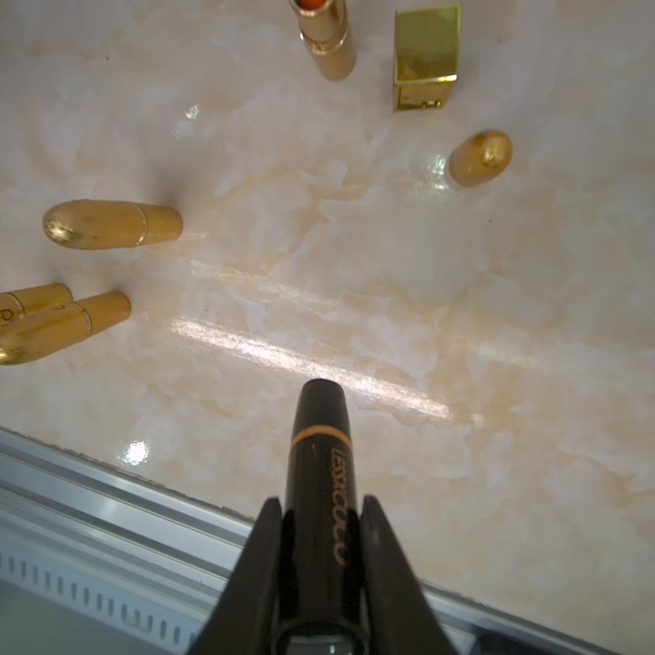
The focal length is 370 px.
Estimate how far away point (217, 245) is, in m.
0.199
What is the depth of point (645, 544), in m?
0.194
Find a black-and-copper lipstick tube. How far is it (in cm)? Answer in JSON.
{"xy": [319, 581], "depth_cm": 6.9}
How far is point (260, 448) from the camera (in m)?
0.223
